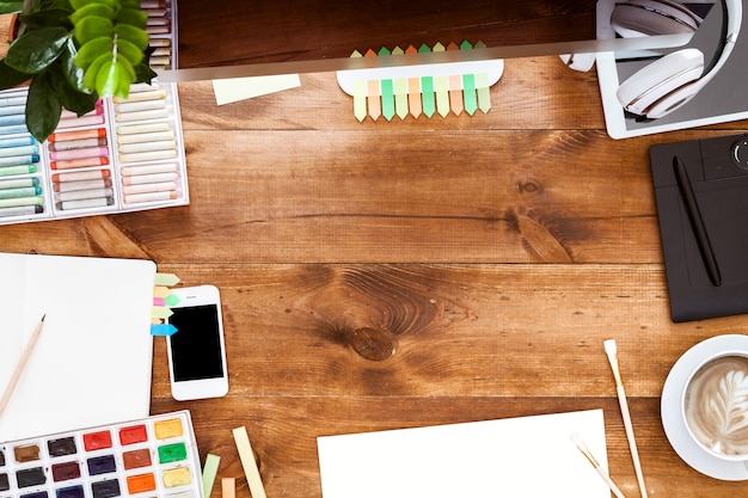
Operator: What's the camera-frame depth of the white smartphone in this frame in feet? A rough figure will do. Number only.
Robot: 4
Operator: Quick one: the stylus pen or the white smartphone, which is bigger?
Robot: stylus pen
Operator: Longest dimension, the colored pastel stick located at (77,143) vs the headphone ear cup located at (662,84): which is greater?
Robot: headphone ear cup
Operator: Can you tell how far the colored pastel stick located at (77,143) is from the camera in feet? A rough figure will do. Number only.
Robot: 4
